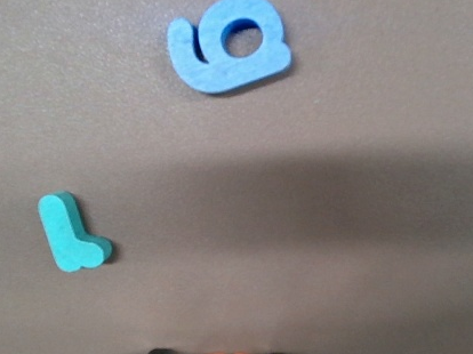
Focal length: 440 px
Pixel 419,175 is 0.0 cm above the tabletop.
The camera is 13.9 cm above the tabletop.
